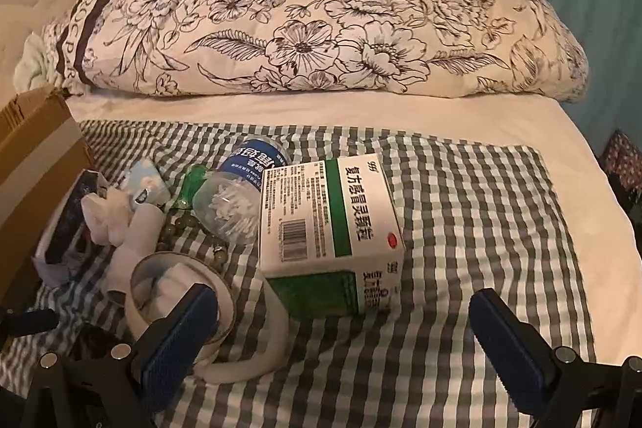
Prompt: What's the cardboard box located at [332, 250]'s width? In centimeters, please.
Response: 7.6

Prompt: the floral quilt located at [289, 9] vs the cardboard box located at [332, 250], which is further away
Response: floral quilt

